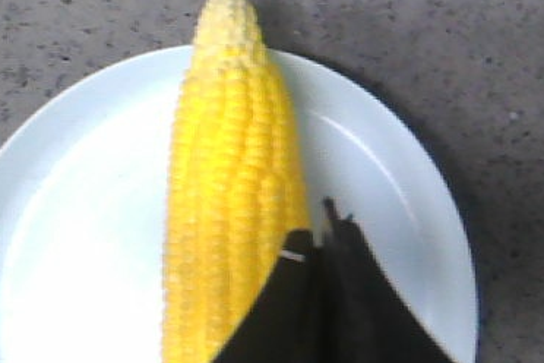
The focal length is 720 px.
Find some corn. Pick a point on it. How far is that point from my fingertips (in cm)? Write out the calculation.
Where the fingertips would meet: at (331, 283), depth: about 11.7 cm
Corn: at (234, 171), depth: about 22.7 cm
Forward = object depth - fingertip depth = 22.7 - 11.7 = 11.0 cm
Right of the fingertips: about -2.8 cm
Down from the fingertips: about -0.5 cm
Total distance = sqrt(forward^2 + right^2 + down^2) = sqrt(11.0^2 + (-2.8)^2 + (-0.5)^2) = 11.4 cm
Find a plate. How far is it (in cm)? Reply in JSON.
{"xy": [46, 359], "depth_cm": 25.9}
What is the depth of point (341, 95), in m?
0.26
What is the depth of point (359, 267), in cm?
9.8
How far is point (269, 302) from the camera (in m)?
0.09
